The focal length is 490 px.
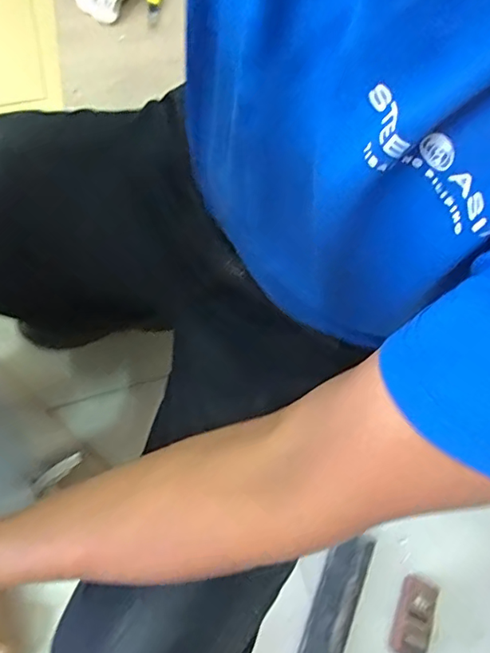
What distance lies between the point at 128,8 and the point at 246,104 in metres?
0.920

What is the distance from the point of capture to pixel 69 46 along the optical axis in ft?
3.156

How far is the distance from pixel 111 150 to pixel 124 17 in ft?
2.335

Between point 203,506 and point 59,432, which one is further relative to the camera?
point 59,432

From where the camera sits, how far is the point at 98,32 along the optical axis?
3.205 ft

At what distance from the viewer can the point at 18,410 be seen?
0.769 m

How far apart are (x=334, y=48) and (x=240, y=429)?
0.213m

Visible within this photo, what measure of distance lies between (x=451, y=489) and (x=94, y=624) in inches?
9.83

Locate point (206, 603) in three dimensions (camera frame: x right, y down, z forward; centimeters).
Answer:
(-2.6, 18.6, 33.1)

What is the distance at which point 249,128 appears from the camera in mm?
277

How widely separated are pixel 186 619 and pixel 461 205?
30.0 cm

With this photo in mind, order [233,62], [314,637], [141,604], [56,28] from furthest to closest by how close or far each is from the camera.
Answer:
[56,28], [314,637], [141,604], [233,62]

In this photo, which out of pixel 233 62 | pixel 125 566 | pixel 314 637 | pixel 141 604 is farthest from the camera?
pixel 314 637

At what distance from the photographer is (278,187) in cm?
28.6

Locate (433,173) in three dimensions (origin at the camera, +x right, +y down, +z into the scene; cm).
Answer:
(7.4, -6.0, 19.6)

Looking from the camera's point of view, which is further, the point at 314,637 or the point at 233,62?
the point at 314,637

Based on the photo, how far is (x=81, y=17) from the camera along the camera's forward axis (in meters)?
0.976

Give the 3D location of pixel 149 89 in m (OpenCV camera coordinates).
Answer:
(-0.184, -0.456, 0.938)

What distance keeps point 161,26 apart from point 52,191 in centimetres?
73.1

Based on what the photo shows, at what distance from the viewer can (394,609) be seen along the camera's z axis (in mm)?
778

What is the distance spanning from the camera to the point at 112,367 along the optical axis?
0.842m

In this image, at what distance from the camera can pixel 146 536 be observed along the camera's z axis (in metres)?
0.280
